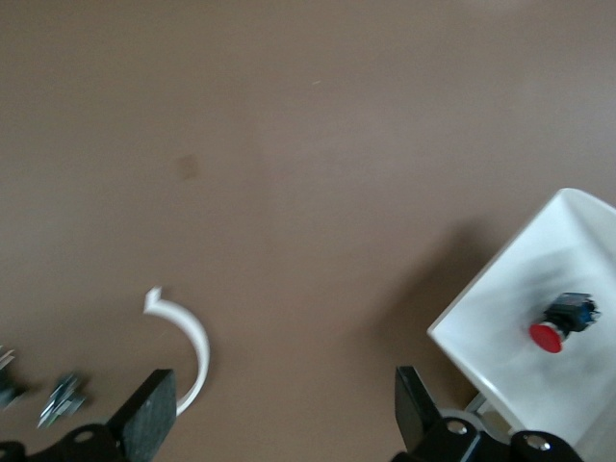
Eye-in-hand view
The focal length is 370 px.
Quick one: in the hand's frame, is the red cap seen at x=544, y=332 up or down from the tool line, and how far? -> For the arm to point straight at the red cap seen at x=544, y=332, its up/down shift in gripper coordinates is 3.1 in down.
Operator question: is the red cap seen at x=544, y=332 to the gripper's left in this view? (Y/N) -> N.
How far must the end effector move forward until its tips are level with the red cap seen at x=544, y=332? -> In the pointing direction, the distance still to close between the jaws and the red cap seen at x=544, y=332 is 10.7 in.
